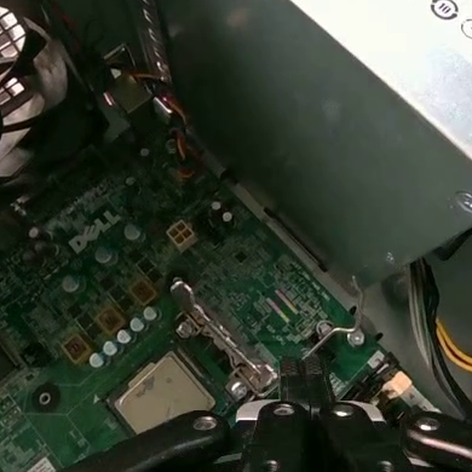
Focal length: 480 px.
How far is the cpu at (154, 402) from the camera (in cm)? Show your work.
Physical span ≈ 3.6 cm
Opposite edges: (124, 421), (197, 375)
Span in the image = √((197 − 124)² + (421 − 375)²) = 86 px
Distance = focal length × physical span ÷ span in the image = 480 × 3.6 ÷ 86 = 20.1 cm
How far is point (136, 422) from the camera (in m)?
0.20
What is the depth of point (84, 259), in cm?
22.8
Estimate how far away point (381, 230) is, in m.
0.16
